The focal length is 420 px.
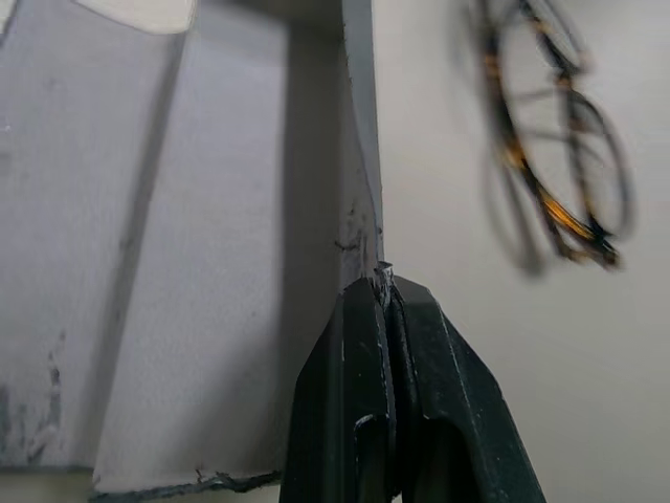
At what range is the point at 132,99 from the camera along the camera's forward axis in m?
0.139

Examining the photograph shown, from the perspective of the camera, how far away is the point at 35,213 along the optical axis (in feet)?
0.392

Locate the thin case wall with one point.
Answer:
(356, 157)

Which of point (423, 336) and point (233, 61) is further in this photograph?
point (233, 61)

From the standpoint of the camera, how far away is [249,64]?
0.150 m

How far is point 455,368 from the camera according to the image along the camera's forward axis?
6.4cm

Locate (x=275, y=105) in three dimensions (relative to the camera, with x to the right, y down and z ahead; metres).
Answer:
(-0.021, -0.053, 0.145)

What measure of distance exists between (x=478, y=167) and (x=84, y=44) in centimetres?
14.8

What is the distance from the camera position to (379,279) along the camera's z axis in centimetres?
8.5

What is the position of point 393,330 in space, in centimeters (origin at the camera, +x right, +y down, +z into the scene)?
(1.0, 1.3, 7.3)

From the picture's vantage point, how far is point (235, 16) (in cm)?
15.6

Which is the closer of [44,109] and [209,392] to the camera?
[209,392]

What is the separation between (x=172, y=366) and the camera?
102mm

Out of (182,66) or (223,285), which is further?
(182,66)

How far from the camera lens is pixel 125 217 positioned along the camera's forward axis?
121mm

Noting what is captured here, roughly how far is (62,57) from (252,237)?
95 millimetres

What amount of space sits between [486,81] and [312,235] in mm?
102

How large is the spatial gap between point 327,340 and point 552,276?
10.9 cm
